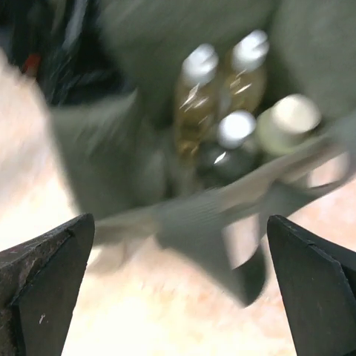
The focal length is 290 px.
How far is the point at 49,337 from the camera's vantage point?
0.108 meters

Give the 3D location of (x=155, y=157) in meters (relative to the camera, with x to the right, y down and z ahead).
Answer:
(-0.029, -0.026, 0.378)

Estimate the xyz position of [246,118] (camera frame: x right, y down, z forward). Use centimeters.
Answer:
(7.1, -6.2, 30.0)

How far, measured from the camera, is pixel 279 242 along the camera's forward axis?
0.420ft

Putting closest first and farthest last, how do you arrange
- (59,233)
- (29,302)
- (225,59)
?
1. (29,302)
2. (59,233)
3. (225,59)

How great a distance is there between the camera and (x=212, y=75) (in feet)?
1.058

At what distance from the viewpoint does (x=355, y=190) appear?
449 mm

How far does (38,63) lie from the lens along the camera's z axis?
210 millimetres

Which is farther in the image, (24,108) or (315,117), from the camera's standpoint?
(24,108)

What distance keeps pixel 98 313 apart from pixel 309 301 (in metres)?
0.346

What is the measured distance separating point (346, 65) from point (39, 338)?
282 millimetres

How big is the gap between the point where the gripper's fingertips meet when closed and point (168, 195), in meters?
0.262

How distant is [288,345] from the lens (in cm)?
36.7

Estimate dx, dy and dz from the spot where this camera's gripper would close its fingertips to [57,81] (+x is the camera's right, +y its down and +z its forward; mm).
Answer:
(-83, -87, 50)

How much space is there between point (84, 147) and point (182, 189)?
22.6 cm

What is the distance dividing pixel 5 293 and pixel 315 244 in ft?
0.326

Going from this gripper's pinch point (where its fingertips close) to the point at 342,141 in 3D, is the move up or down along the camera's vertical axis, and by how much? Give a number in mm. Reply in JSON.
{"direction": "up", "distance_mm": 42}

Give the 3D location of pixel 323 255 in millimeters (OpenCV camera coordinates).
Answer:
(46, 24, 89)

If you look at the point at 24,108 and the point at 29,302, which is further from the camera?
the point at 24,108

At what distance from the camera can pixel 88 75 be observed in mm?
217

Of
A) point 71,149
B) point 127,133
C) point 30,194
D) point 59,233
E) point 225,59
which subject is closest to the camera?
point 59,233

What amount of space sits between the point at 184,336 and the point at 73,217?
0.226m

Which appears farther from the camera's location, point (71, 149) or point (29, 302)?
point (71, 149)

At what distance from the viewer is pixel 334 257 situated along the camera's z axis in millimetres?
88

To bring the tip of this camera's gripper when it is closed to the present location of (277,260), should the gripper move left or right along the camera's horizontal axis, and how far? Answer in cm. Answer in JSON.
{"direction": "right", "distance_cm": 4.5}

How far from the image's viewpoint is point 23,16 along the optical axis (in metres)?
0.186

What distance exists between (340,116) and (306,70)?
60 mm
